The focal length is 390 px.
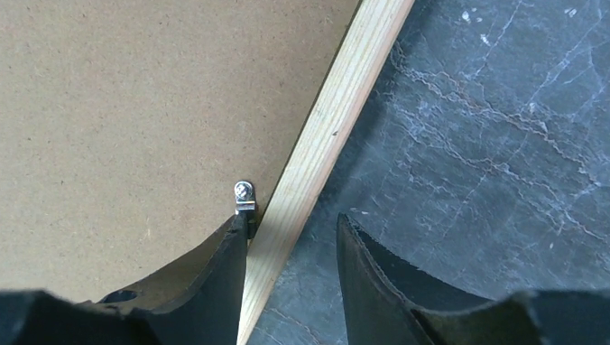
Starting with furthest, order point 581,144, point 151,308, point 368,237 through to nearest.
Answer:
1. point 581,144
2. point 368,237
3. point 151,308

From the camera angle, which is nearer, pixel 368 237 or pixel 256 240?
pixel 368 237

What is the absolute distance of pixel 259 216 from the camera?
15.3 cm

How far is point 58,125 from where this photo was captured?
0.156 metres

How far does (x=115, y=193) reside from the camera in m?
0.159

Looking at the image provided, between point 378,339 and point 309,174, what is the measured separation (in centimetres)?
7.4

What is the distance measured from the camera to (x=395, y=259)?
0.323ft

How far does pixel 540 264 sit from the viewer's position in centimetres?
15.4

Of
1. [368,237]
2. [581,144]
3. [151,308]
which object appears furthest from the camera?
[581,144]

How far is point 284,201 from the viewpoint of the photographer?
5.62 inches

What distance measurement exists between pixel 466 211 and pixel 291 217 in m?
0.069

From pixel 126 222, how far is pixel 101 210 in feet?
0.039

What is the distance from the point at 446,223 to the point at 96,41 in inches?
6.06

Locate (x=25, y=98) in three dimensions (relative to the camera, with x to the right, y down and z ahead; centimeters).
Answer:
(-11.4, -3.0, 15.5)

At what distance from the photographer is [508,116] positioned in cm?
14.5

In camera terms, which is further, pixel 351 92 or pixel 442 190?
pixel 442 190

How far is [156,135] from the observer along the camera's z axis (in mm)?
152

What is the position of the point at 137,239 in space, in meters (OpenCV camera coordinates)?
(-0.071, 0.028, 0.162)

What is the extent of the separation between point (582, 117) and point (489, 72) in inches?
1.45

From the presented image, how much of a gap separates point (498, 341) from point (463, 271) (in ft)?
0.432

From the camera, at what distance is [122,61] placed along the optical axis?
0.148m

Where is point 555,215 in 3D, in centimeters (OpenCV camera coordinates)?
(9.5, 1.6, 15.0)

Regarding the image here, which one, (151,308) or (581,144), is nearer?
(151,308)
